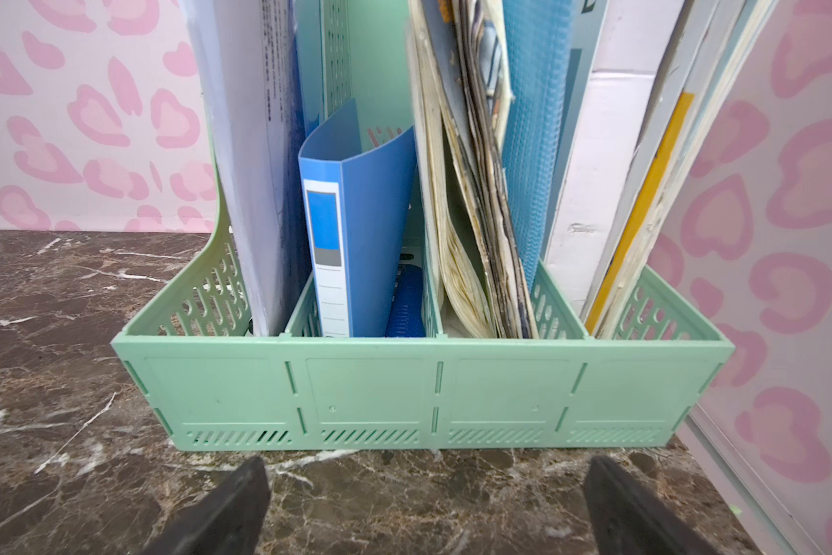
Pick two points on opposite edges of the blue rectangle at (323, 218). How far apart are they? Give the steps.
True size ≈ 2.5 cm
Opposite edges: (321, 192), (327, 249)
Apparent size = √((327 - 321)² + (249 - 192)²) = 57 px
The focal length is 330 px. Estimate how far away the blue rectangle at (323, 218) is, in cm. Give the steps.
Depth = focal length × true size / apparent size = 330 × 2.5 / 57 = 14.5 cm
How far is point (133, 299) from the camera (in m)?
0.32
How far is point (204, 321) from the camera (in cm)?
22.9
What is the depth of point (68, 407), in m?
0.23
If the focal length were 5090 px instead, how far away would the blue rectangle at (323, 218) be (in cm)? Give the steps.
Depth = focal length × true size / apparent size = 5090 × 2.5 / 57 = 223.2 cm
